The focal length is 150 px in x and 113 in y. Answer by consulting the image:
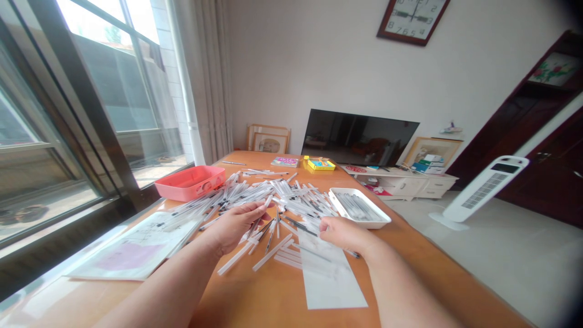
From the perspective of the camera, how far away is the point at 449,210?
70.52 inches

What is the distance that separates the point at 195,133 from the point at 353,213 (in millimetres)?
1195

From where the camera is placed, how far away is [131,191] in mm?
804

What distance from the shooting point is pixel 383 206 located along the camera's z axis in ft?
1.89

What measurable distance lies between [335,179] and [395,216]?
1.122 feet

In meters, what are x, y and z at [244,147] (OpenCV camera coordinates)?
(-0.615, -0.360, 1.861)

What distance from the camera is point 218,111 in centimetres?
106.9

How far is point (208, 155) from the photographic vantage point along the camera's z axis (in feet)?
3.75

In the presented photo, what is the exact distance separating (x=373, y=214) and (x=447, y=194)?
10.163 ft

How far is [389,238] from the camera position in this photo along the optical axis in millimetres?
405

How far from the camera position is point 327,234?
32.0 centimetres

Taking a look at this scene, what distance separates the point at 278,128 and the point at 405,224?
1.64 m

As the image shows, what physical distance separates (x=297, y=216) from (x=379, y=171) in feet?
6.04

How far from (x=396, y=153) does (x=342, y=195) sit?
2.89 metres

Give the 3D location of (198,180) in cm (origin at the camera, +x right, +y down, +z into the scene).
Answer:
(-41.1, 6.9, 63.3)

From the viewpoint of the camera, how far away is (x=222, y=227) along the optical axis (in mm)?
244

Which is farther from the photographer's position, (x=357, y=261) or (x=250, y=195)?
(x=250, y=195)

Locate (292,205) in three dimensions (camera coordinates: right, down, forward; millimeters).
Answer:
(-1, 162, 478)

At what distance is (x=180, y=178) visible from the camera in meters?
0.56
